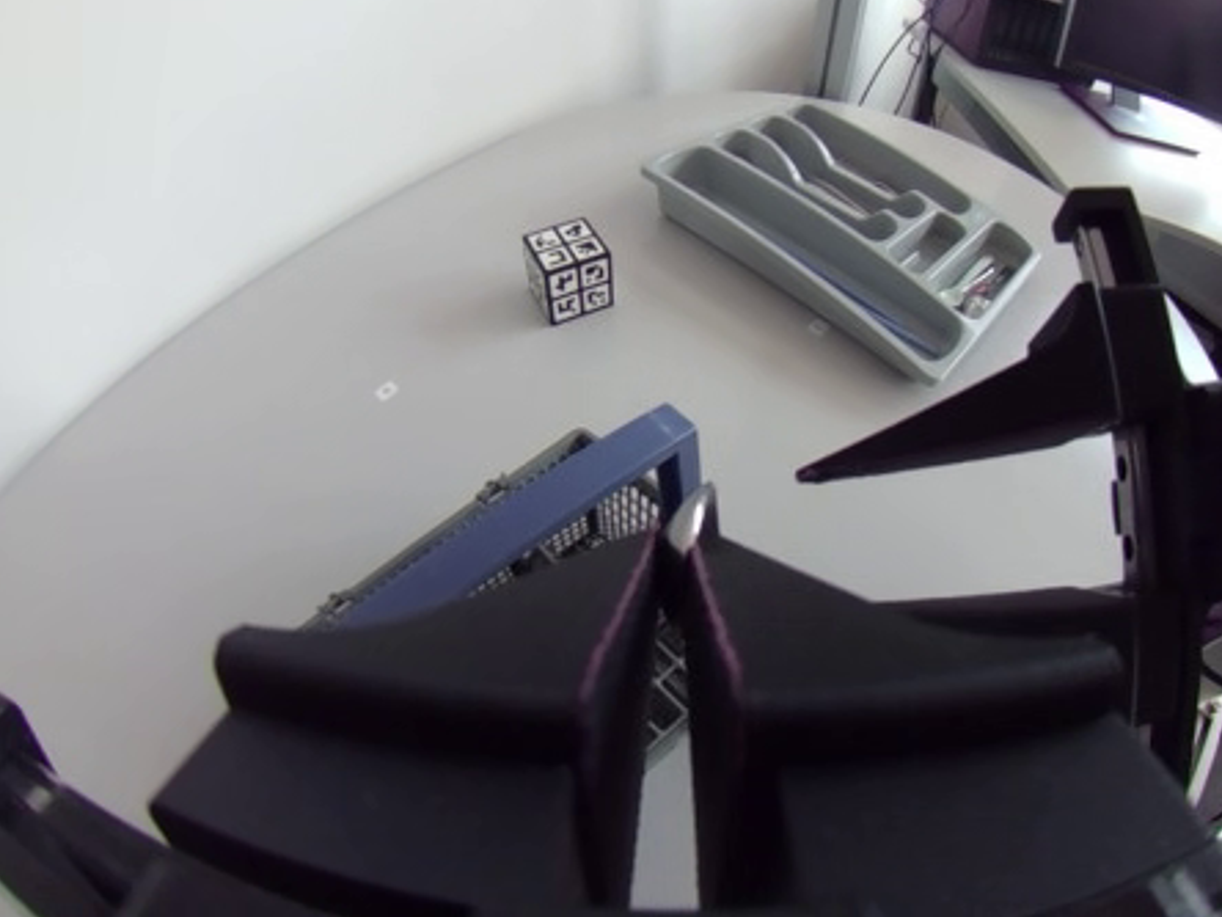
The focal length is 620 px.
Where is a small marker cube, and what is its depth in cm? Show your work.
Position in the image: (568, 268)
Opposite edges: (556, 223), (583, 316)
Size in the image = √((583 − 556)² + (316 − 223)²) = 97 px
Real size ≈ 8.5 cm
Depth = focal length × real size ÷ size in the image = 620 × 8.5 ÷ 97 = 54.3 cm
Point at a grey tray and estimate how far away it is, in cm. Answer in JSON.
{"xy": [851, 196], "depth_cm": 67.7}
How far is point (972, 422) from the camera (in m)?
0.12
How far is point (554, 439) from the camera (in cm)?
46.3
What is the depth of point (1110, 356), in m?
0.11
